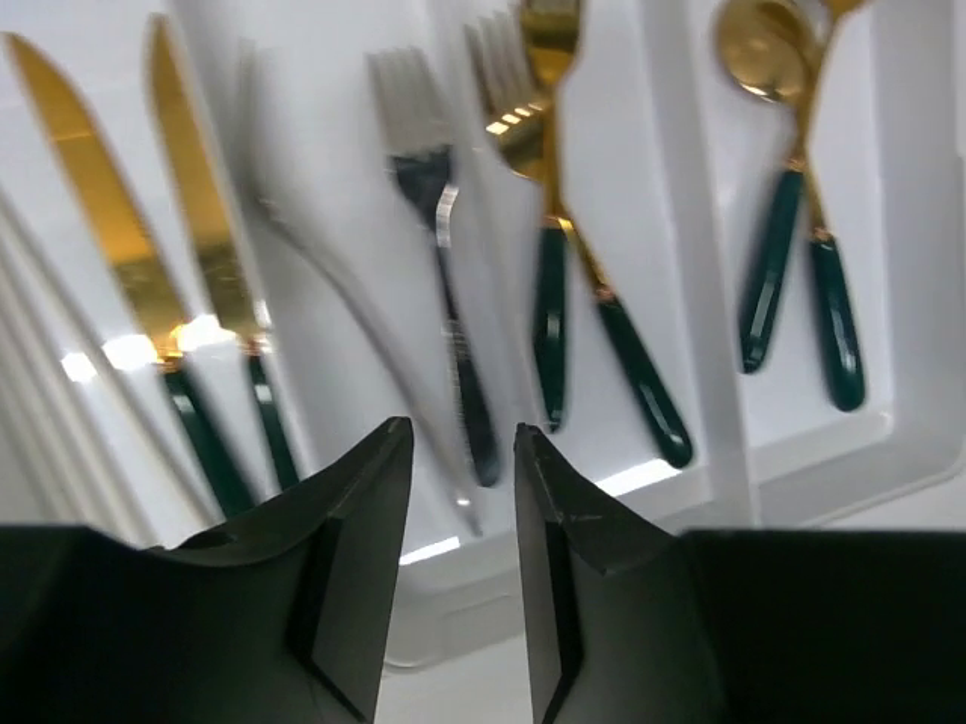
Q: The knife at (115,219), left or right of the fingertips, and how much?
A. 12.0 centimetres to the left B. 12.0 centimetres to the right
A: A.
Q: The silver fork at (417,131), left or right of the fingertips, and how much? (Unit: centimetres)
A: 1.8 centimetres to the left.
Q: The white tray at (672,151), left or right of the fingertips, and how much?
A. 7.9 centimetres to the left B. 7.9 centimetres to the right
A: B.
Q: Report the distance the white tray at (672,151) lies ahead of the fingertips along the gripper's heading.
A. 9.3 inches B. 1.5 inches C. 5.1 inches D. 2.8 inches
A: C.
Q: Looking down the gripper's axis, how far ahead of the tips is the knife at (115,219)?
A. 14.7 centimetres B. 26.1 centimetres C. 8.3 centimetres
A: C.
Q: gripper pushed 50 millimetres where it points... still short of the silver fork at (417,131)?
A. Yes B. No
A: A.
